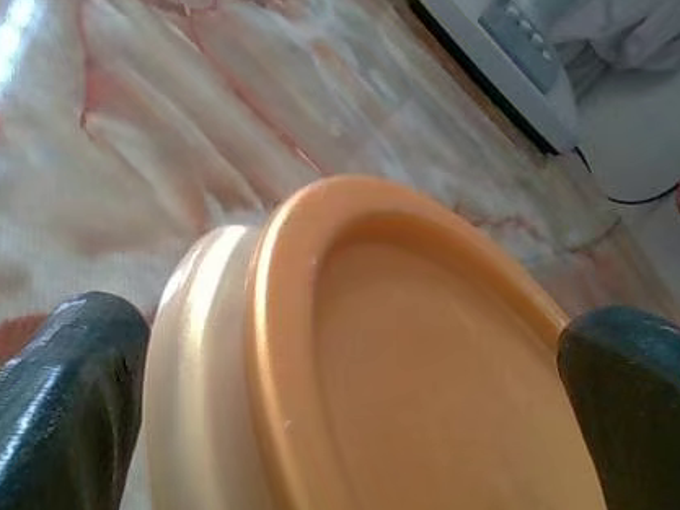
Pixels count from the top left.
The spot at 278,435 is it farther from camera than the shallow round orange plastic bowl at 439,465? nope
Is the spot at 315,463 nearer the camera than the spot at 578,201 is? yep
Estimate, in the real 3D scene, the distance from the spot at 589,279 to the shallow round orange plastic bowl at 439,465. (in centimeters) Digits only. 41.4
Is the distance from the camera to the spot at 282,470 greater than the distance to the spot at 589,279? nope
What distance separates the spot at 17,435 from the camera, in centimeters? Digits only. 6.2
